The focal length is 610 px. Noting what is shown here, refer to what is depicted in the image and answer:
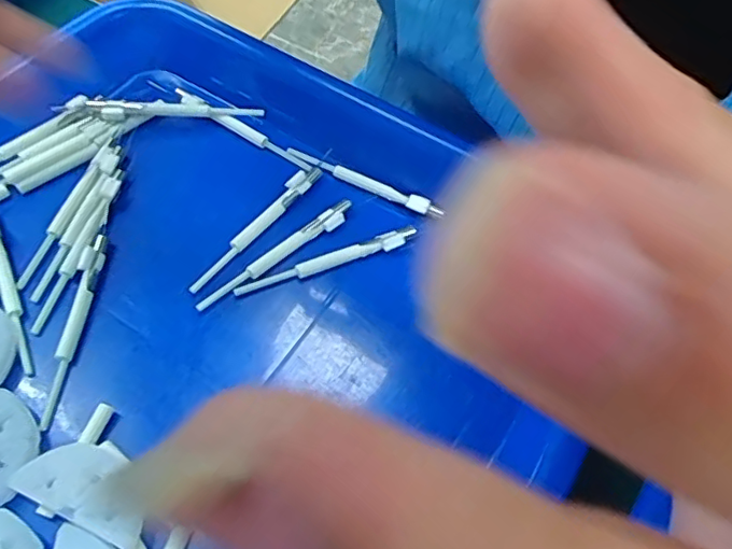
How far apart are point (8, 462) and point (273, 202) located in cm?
12.1

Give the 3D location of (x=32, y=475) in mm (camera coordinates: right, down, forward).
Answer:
(-93, 56, 172)

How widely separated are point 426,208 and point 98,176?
12.6 cm

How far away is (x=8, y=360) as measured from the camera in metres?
0.195

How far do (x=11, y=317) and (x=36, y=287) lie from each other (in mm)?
13

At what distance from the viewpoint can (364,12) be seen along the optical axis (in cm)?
138.9

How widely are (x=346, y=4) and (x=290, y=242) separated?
1315 millimetres

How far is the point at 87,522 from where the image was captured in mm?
165

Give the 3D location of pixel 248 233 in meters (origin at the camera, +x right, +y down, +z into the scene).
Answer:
(-0.044, -0.016, 0.228)

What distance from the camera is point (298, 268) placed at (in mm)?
220

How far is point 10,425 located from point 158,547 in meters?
0.058

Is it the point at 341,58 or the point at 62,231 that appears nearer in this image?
the point at 62,231

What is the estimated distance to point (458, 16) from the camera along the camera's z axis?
19.4 centimetres

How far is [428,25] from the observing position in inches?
8.08

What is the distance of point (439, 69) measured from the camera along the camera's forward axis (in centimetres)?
21.3

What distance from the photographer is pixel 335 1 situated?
139.0 centimetres

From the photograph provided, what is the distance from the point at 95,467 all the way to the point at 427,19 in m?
0.174

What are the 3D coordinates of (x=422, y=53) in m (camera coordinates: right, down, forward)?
(0.020, -0.078, 0.215)

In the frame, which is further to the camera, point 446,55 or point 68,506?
point 446,55

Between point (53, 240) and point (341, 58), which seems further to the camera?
point (341, 58)

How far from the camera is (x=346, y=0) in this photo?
1399 millimetres

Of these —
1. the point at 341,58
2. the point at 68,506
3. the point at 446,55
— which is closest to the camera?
the point at 68,506

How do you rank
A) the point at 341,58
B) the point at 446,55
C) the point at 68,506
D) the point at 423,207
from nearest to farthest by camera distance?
the point at 68,506, the point at 446,55, the point at 423,207, the point at 341,58
